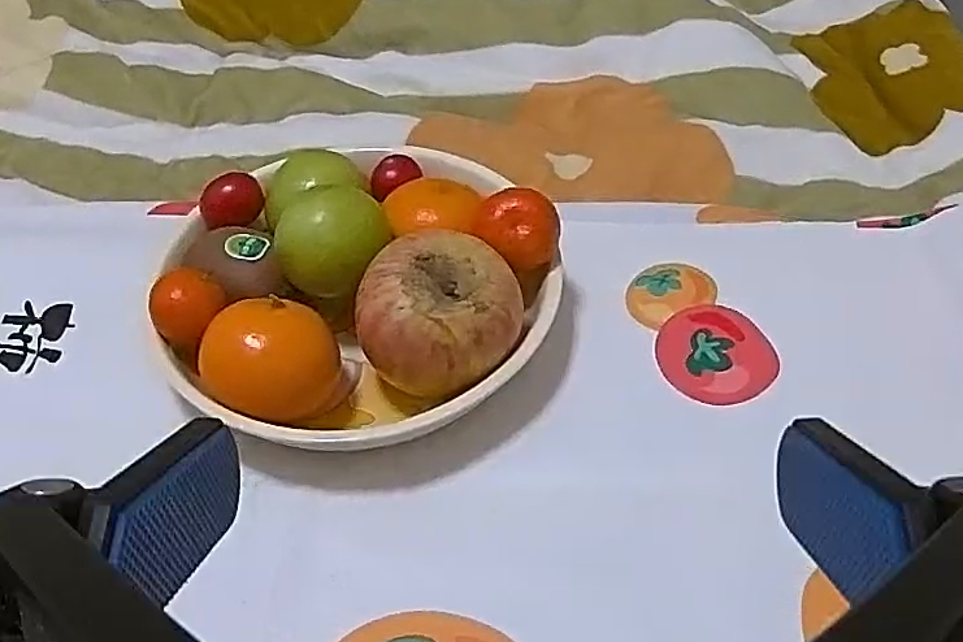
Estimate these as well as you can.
Query: is the red apple at x=438, y=303 over 0.15 metres wide
Return a boolean.
Result: false
Query: How far away from the viewer does the bowl sit?
Result: 0.381 metres
Query: what is distance of the small red tomato at x=519, y=221 to the camera
Result: 0.443 metres
Query: I'd like the distance from the camera to the red apple at x=438, y=303.
Result: 0.396 metres
